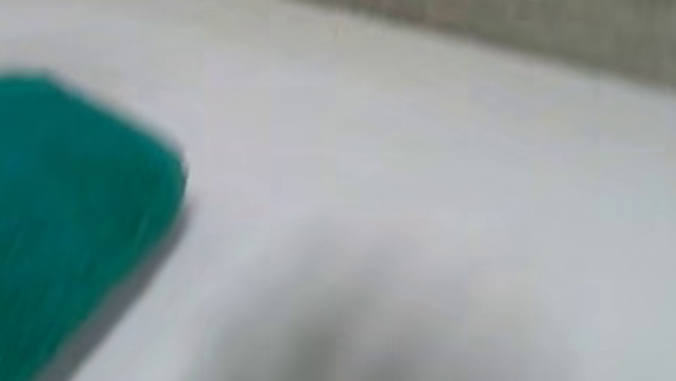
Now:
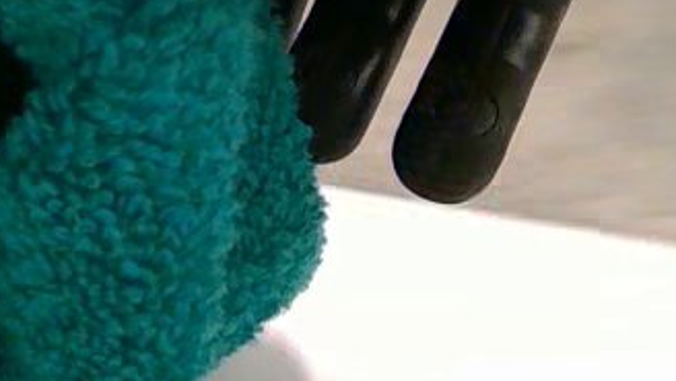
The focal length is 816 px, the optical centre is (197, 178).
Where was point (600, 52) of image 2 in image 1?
out of view
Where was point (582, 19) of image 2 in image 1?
out of view
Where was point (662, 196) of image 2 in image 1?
out of view
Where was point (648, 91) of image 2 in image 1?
out of view
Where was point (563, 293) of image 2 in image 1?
out of view
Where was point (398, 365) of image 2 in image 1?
out of view
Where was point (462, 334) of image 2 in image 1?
out of view
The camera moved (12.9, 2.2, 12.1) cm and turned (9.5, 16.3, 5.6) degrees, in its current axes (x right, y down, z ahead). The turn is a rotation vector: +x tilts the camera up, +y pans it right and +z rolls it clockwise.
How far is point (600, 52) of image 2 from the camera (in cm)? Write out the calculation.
Match in image 1: out of view, so can't triangulate
Depth by eye ~ 48.2 cm
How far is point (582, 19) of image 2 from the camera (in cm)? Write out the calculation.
Match in image 1: out of view, so can't triangulate
Depth by eye ~ 48.0 cm
